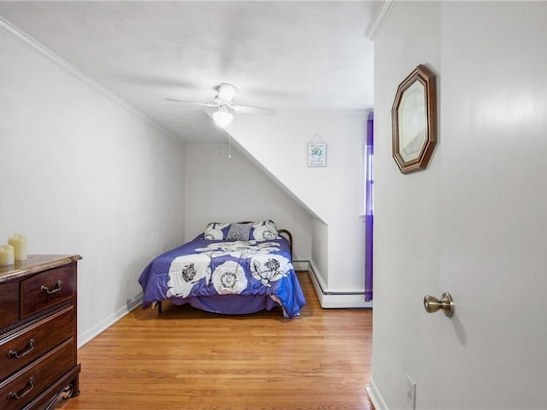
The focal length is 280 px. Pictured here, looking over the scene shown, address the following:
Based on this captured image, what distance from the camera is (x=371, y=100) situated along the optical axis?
2.87m

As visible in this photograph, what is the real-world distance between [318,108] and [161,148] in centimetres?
230

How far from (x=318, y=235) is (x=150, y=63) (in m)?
2.96

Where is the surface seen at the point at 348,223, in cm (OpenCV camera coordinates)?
(86, 21, 322)

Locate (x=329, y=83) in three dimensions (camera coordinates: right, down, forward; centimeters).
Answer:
(49, -107, 249)

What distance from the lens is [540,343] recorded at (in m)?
0.45

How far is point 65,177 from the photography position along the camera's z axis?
7.53ft

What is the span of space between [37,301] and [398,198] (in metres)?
1.92

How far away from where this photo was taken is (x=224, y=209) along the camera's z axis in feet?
17.0

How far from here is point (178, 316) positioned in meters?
3.04

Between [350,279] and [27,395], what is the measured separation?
2.74m

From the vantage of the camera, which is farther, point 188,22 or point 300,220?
point 300,220

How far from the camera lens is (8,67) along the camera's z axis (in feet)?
6.00

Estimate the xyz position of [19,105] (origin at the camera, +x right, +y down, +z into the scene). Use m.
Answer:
(-1.65, -0.65, 1.91)

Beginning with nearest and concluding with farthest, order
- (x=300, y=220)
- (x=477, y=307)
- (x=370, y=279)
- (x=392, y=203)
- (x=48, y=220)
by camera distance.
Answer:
(x=477, y=307) < (x=392, y=203) < (x=48, y=220) < (x=370, y=279) < (x=300, y=220)

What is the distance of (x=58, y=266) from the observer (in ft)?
5.39

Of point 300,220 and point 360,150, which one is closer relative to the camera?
point 360,150

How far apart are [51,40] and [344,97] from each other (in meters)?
2.34

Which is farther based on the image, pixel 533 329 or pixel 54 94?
pixel 54 94

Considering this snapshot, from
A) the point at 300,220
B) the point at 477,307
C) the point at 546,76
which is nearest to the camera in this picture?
the point at 546,76

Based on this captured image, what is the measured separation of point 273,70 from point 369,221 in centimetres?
182

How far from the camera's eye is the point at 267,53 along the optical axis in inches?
79.8

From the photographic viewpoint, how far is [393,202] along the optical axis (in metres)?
1.44
